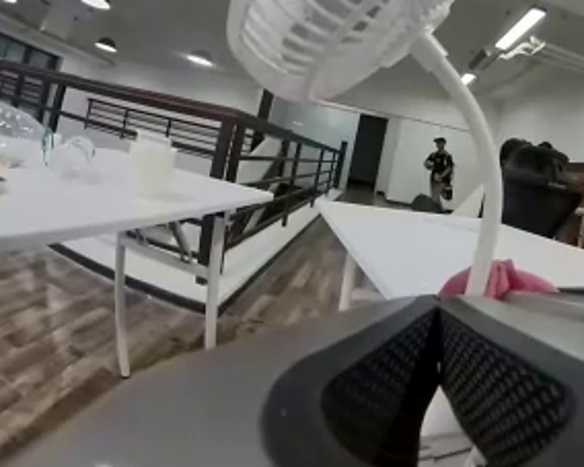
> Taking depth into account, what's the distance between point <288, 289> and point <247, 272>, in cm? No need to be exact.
26 cm
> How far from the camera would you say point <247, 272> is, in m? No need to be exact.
1.99 m
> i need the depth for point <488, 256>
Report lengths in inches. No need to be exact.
5 in
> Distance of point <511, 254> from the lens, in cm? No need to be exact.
51 cm
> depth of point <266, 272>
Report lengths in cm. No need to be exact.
223 cm
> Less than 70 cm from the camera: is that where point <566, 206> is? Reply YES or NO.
NO
